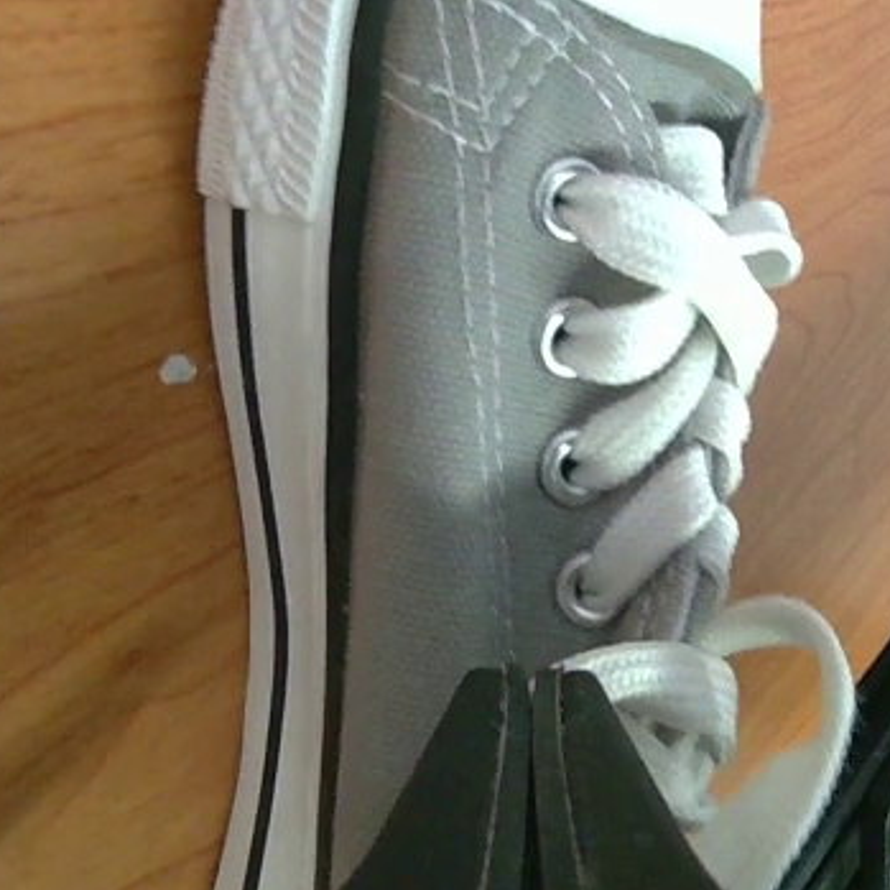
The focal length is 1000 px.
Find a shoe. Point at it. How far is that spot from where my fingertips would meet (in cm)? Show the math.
Where the fingertips would meet: pixel (534, 729), depth ~ 9.5 cm
Shoe: pixel (498, 251), depth ~ 10.8 cm
Forward = object depth - fingertip depth = 10.8 - 9.5 = 1.3 cm
Right of the fingertips ~ -0.4 cm
Down from the fingertips ~ -4.7 cm
Total distance = sqrt(forward**2 + right**2 + down**2) = sqrt(1.3**2 + (-0.4)**2 + (-4.7)**2) = 4.9 cm
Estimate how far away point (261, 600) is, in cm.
13.8
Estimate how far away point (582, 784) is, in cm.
6.8
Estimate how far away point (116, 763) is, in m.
0.128
